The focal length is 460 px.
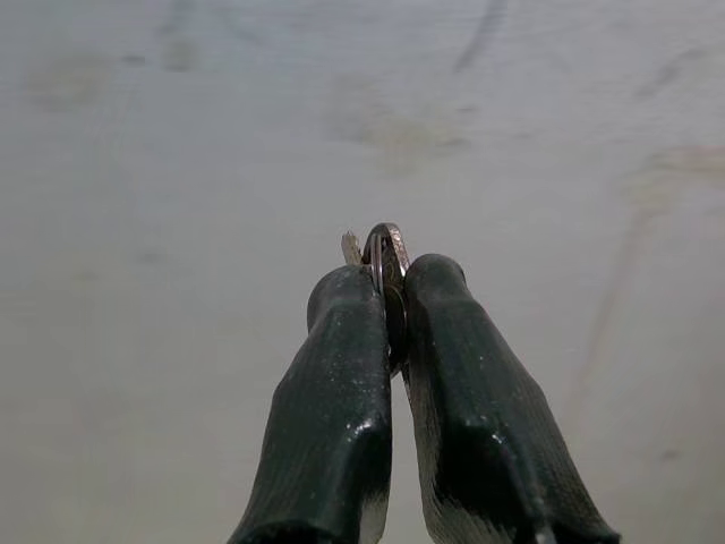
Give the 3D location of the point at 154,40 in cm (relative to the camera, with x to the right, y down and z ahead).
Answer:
(-16.4, -17.7, 36.0)

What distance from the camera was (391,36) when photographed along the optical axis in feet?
1.15

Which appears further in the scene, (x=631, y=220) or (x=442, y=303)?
(x=631, y=220)

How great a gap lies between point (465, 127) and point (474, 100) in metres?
0.02

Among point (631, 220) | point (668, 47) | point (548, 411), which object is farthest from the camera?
point (631, 220)

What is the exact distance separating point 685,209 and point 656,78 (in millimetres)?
116

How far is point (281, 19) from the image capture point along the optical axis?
0.35 m

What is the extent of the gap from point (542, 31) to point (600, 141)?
0.327 ft

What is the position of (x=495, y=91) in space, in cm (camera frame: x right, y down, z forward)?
(10.4, -13.7, 36.0)

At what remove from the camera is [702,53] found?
0.34m

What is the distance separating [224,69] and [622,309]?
41.5 cm

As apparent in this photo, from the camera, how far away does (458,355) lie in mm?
65

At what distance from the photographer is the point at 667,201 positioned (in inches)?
15.30

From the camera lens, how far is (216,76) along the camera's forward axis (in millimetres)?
370

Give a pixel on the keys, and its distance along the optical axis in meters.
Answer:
(386, 253), 0.101 meters

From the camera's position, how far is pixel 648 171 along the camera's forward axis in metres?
0.38

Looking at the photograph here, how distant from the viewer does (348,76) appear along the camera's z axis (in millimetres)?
364

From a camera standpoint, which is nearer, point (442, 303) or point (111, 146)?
point (442, 303)
